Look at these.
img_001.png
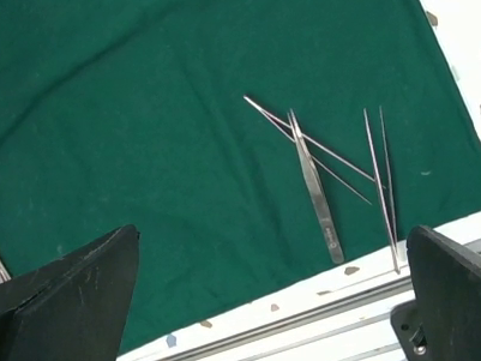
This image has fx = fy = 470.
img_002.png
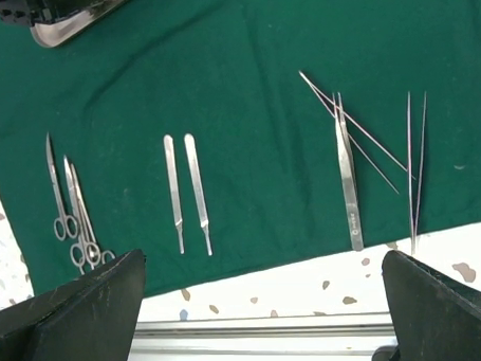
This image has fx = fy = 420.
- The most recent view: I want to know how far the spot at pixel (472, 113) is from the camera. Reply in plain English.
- Roughly 30.0 cm.
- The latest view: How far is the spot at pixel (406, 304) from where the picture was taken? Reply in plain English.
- The depth is 12.0 cm.
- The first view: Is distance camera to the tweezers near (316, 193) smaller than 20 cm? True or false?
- false
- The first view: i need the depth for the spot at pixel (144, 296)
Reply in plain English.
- 45.0 cm.
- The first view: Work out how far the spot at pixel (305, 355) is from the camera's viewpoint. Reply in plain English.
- Close to 42.0 cm.
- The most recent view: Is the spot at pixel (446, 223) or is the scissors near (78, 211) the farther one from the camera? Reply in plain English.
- Farther: the scissors near (78, 211)
